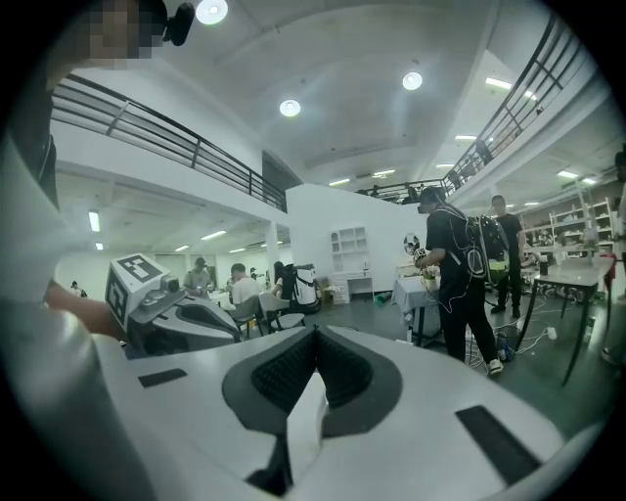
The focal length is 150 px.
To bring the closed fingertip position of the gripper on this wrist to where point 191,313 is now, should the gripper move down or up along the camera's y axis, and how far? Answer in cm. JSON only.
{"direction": "down", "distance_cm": 3.0}

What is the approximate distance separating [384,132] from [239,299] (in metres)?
7.547

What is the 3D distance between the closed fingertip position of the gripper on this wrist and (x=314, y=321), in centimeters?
320.0

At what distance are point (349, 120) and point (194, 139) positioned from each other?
497.8 centimetres

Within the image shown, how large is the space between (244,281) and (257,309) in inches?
19.96

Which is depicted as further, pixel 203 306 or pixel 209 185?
pixel 209 185

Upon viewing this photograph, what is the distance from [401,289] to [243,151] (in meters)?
5.031

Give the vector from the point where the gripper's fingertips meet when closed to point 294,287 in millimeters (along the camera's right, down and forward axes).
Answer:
(-443, 784, 3328)

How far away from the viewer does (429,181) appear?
5183 mm

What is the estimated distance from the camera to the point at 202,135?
239.9 centimetres

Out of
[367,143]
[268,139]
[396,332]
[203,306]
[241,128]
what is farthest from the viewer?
[367,143]

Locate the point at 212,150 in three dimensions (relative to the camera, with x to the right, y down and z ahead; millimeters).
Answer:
(-2319, -2333, 2611)

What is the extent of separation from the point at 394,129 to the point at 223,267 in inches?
422.46

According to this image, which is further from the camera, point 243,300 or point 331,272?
point 331,272

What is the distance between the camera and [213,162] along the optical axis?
2563 mm

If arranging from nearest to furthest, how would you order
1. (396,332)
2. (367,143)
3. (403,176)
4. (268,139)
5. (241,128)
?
(396,332)
(241,128)
(268,139)
(367,143)
(403,176)

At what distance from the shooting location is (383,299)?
3.479m

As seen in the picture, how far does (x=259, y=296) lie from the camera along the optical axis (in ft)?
6.599

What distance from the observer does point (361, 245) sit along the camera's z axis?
13.376ft

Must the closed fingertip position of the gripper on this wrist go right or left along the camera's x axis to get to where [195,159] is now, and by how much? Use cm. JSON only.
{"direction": "left", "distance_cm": 233.6}

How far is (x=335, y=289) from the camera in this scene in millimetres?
3862

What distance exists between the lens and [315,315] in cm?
331.0

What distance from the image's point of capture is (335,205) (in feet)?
14.530

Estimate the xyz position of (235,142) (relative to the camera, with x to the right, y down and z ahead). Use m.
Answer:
(-2.237, -3.116, 3.357)

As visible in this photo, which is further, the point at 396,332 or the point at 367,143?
the point at 367,143

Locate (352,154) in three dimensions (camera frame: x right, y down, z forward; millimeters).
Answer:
(1806, -4572, 6082)

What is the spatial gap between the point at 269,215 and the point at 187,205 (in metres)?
2.168
